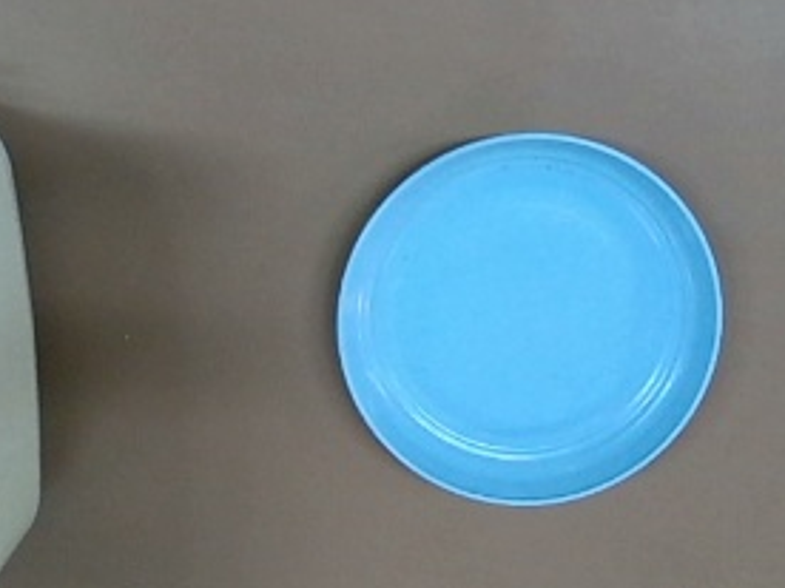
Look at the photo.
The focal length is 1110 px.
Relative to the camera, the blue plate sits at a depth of 57.9 cm.
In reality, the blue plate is 19.9 cm wide.
